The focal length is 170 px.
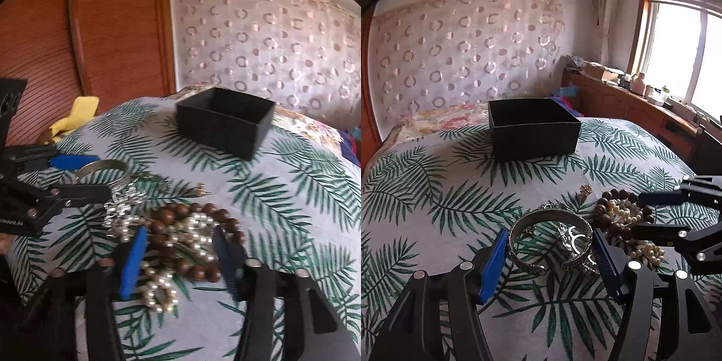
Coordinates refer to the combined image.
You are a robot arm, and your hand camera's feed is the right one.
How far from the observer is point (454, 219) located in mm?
165

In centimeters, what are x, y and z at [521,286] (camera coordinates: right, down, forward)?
(-1.8, 8.8, 12.3)

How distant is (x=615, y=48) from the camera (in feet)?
4.987

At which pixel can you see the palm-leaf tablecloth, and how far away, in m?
(440, 222), 0.159 m

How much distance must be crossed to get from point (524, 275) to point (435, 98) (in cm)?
214.2

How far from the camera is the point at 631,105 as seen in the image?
1.262m

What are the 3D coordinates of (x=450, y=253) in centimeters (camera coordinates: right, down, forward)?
(-8.9, 6.8, 13.6)

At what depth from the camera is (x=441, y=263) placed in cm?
12.6

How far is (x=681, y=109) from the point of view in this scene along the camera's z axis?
108.0cm

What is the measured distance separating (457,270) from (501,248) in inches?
1.39

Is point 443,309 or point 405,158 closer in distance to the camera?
point 443,309

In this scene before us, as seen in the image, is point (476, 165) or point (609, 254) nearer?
point (609, 254)

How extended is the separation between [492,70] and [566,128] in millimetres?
1967

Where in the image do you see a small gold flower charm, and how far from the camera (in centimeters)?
[584,189], 20.5 centimeters

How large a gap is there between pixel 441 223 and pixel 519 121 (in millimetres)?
238

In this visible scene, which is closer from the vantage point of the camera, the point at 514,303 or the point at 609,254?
the point at 609,254

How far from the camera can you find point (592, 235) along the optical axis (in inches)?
4.38

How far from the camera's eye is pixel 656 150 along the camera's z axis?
34.1cm

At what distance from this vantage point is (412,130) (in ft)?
2.803

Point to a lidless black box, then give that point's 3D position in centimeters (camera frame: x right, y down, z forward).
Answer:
(534, 133), at (-1.0, -6.4, 22.6)

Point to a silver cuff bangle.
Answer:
(549, 238)
